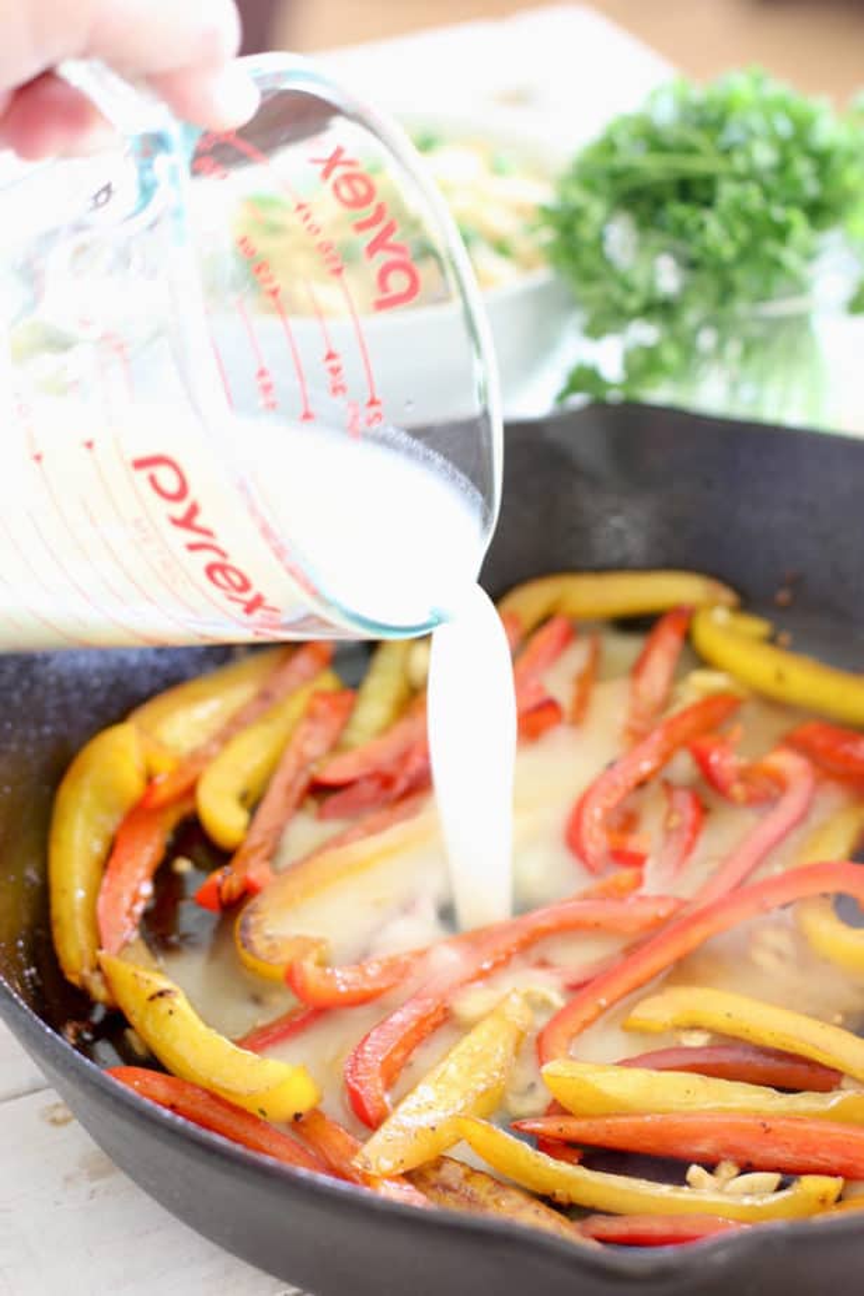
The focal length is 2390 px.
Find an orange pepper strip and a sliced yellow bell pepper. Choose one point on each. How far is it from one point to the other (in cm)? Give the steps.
Orange pepper strip: at (218, 1117), depth ≈ 58.3 cm
Sliced yellow bell pepper: at (638, 1190), depth ≈ 55.6 cm
Gap across the image ≈ 10.1 cm
Depth gap = 58.3 − 55.6 = 2.7 cm
Distance = √(gap across the image² + depth gap²) = √(10.1² + 2.7²) = 10.5 cm
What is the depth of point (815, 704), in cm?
74.0
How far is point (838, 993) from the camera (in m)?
0.641
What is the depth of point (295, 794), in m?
0.708
